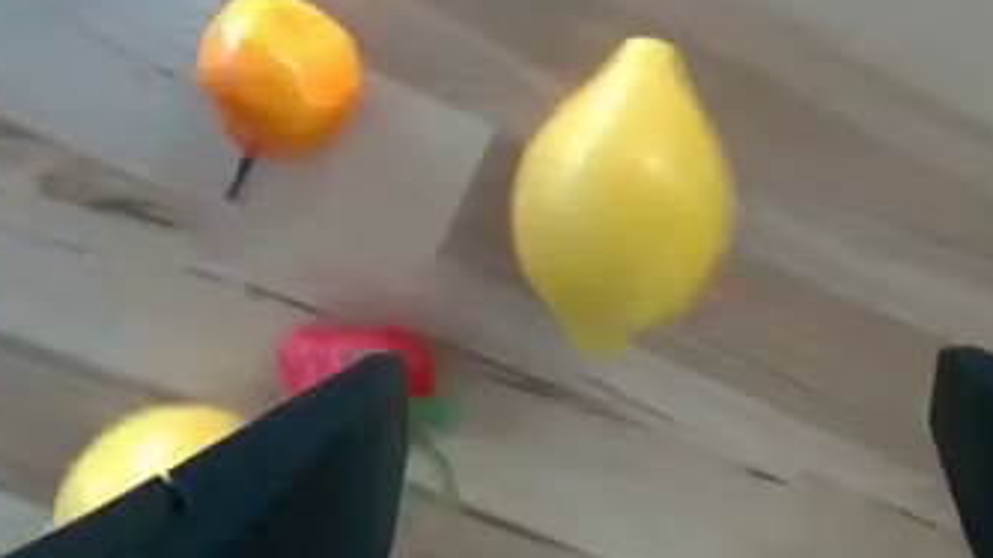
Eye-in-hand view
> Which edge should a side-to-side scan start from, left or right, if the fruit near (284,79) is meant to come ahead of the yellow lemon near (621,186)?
left
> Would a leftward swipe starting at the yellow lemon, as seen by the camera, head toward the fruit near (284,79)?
yes
